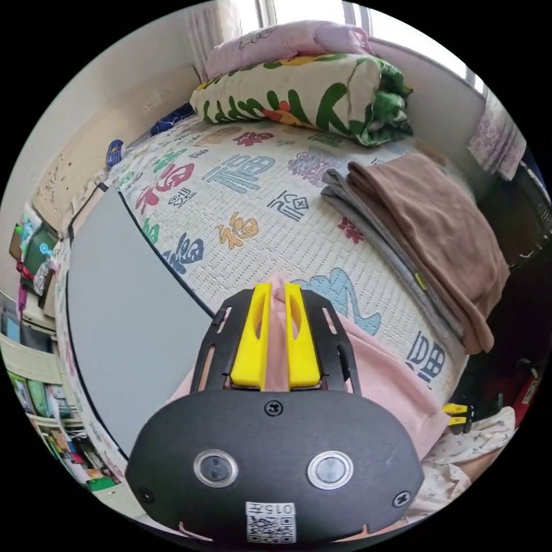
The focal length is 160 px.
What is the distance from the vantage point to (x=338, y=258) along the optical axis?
1.012 ft

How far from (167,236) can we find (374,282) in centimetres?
50.0

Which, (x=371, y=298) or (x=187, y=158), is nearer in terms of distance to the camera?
(x=371, y=298)

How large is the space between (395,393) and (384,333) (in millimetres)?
121

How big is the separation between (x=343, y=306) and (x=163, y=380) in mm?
367

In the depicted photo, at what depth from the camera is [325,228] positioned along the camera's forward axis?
13.06 inches

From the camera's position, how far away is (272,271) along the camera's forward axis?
306 millimetres

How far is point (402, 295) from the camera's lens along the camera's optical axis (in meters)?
0.279

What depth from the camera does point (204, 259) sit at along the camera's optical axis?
323mm

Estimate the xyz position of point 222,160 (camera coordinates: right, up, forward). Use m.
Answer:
(-0.196, 0.417, 0.445)

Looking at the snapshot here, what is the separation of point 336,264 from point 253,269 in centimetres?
16.2

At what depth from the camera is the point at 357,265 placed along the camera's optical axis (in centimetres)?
30.3

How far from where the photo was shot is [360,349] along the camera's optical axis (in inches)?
9.52

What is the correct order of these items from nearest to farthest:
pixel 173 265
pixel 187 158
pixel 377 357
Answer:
pixel 377 357, pixel 173 265, pixel 187 158

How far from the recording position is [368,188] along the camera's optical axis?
27.9cm

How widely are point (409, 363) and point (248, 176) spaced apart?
1.980 ft

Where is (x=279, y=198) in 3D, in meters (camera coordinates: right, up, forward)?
(0.000, 0.203, 0.364)

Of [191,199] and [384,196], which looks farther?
[191,199]

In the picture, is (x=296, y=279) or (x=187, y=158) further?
(x=187, y=158)

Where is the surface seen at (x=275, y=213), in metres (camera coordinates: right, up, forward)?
(-0.010, 0.157, 0.350)

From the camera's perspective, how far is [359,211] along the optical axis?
0.316 m

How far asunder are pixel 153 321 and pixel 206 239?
0.700ft

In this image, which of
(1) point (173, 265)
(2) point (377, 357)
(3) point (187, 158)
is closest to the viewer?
(2) point (377, 357)
